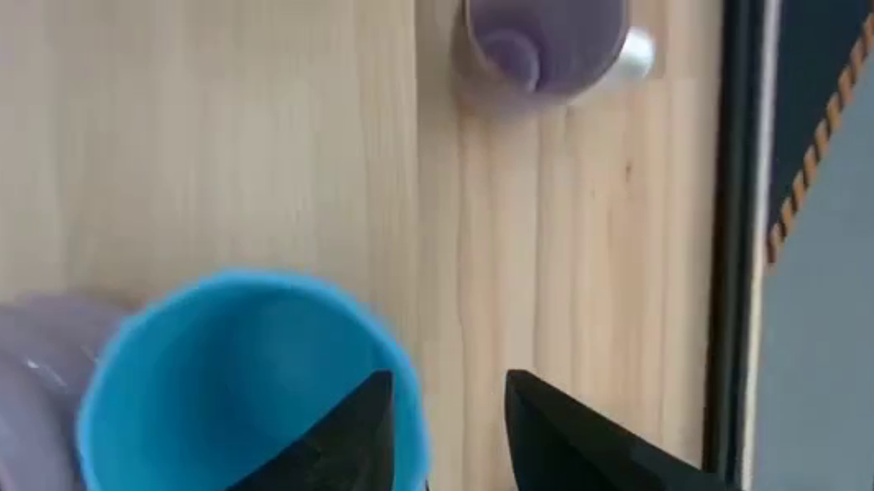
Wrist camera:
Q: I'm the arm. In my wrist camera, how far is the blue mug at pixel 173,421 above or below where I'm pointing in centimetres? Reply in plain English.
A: Aligning the fingers with the blue mug at pixel 173,421, as seen in the wrist camera, takes a vertical move of 3cm down.
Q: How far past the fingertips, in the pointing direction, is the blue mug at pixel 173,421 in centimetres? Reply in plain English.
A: The forward distance from the fingertips along the gripper's pointing direction to the blue mug at pixel 173,421 is 4cm.
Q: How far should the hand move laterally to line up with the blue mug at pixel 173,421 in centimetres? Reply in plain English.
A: With respect to the gripper tips, the lateral displacement of the blue mug at pixel 173,421 is 8cm to the left.
